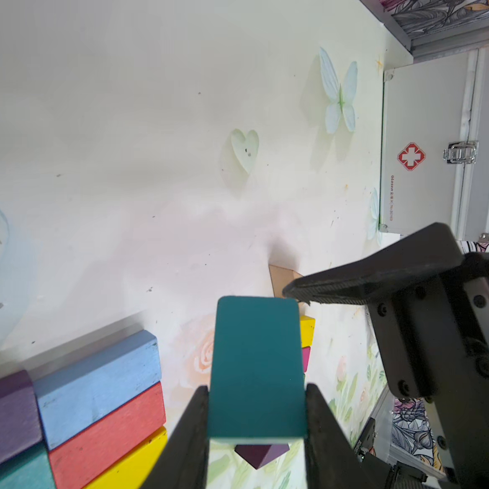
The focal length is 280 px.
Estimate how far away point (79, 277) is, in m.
0.15
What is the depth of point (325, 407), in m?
0.08
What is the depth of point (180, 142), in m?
0.19
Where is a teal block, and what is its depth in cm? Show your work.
Pixel: (258, 412)
Endpoints: (211, 369), (302, 372)
Size in pixels = sqrt((302 - 211)^2 + (372 - 369)^2) = 91 px
Real size ≈ 3.2 cm
Depth = focal length * real size / size in pixels = 280 * 3.2 / 91 = 9.8 cm
